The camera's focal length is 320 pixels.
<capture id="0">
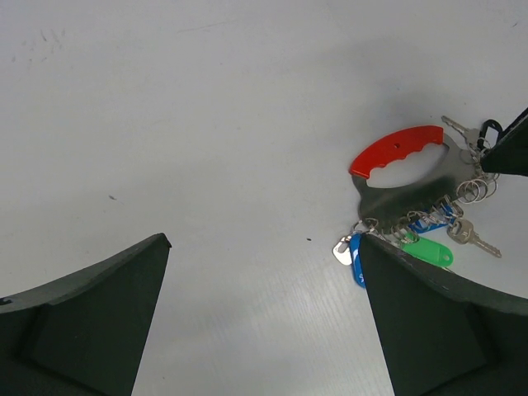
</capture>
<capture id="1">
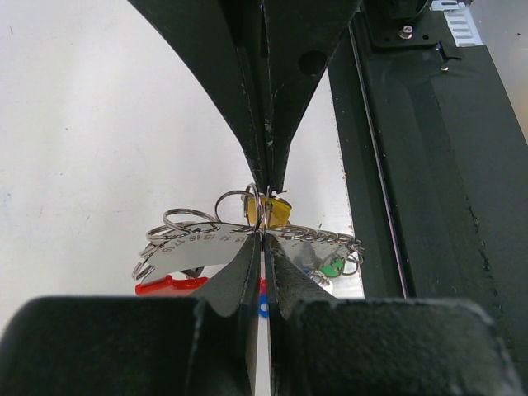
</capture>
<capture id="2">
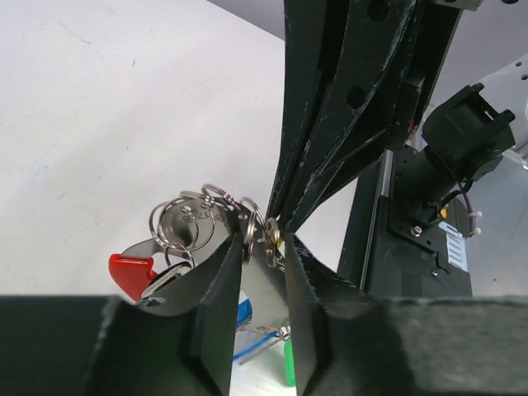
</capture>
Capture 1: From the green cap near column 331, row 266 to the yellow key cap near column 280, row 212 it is 9.0 centimetres.
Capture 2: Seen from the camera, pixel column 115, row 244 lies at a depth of 28.0 centimetres.
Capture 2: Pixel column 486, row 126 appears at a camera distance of 33.9 centimetres.
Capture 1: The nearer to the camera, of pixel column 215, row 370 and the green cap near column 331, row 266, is pixel column 215, row 370.
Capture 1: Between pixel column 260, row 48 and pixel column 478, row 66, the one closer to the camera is pixel column 260, row 48.
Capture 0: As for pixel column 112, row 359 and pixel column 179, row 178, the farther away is pixel column 179, row 178.
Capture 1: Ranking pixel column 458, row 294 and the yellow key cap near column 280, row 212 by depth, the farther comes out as pixel column 458, row 294.
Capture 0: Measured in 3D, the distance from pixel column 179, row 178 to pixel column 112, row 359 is 21.2 centimetres.
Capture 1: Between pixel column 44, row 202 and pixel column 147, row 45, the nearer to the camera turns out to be pixel column 44, row 202.
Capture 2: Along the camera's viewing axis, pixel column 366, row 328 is 4.0 centimetres out.
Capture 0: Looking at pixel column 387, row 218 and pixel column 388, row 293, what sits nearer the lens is pixel column 388, row 293.
